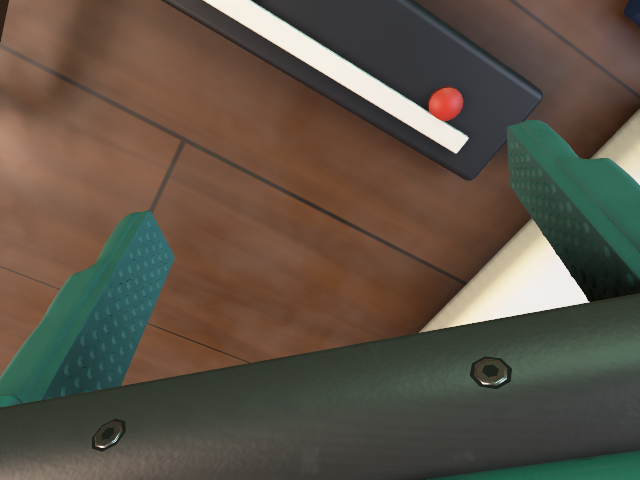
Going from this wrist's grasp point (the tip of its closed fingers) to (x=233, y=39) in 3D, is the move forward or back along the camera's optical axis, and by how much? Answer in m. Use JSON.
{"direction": "forward", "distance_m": 0.060}

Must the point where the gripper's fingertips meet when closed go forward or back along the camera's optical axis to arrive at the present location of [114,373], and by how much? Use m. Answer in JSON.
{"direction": "back", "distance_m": 0.035}

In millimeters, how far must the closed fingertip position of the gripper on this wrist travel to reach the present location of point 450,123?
110

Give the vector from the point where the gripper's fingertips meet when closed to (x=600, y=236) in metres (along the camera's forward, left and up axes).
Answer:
(-0.060, -0.051, -0.013)

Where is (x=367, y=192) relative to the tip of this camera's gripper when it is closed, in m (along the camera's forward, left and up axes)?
(0.125, -0.025, 0.014)

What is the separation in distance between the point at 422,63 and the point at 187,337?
240 mm

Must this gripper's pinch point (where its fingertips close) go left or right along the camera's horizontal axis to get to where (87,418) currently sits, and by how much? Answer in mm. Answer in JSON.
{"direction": "left", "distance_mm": 35}

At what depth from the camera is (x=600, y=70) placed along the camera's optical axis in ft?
0.783

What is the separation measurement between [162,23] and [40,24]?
0.057 meters

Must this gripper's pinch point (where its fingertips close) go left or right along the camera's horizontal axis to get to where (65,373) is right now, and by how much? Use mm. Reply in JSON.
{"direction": "left", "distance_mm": 56}

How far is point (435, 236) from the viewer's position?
0.965 ft

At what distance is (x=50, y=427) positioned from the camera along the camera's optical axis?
0.069 meters

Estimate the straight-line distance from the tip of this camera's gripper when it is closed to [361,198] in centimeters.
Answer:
13.0

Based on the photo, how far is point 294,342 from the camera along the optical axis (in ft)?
1.134

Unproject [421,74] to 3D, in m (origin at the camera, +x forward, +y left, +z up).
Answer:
(0.220, -0.046, 0.075)

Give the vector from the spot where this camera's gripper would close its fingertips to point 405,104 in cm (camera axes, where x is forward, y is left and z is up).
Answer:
(7.3, -3.8, 5.0)

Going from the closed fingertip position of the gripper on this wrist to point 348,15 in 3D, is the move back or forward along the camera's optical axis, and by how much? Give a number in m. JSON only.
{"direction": "forward", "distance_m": 0.054}

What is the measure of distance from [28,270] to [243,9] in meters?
0.221

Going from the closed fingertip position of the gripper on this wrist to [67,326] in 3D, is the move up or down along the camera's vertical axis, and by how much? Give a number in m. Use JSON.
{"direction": "down", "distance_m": 0.033}

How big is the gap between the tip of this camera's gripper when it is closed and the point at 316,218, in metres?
0.135
